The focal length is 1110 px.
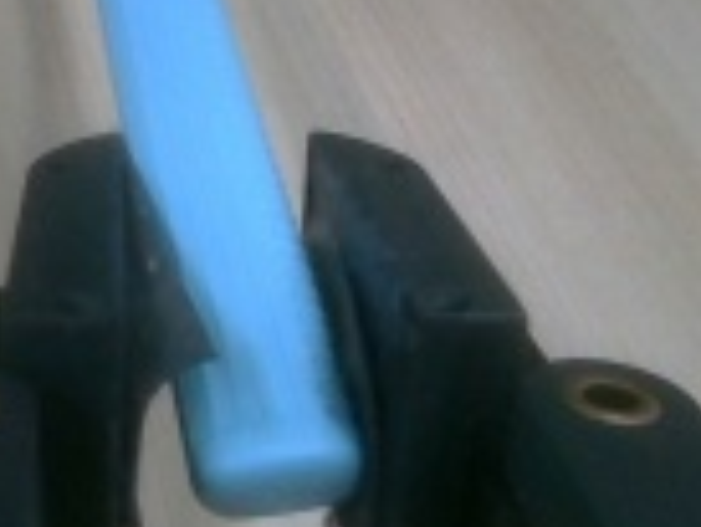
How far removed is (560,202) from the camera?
17.2 centimetres

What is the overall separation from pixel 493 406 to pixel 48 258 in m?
0.031

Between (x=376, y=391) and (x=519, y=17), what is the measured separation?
0.130 meters

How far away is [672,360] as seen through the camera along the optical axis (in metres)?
0.159

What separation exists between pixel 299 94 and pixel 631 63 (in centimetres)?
5.4

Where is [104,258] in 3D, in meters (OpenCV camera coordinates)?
(-0.017, 0.000, 0.075)

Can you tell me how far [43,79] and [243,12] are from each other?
0.037m

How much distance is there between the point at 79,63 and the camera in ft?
0.593

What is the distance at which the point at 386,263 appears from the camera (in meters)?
0.077

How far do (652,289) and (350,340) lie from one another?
94 millimetres

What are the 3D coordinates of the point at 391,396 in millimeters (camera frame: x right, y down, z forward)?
(2, 8, 75)

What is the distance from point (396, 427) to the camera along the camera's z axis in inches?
2.95

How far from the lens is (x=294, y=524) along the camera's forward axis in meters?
0.141

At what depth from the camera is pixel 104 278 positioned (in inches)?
2.86

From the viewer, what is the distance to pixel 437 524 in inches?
3.06

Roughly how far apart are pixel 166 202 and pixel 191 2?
0.033m

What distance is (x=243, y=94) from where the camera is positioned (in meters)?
0.092

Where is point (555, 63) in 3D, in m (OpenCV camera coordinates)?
(0.032, -0.033, 0.189)
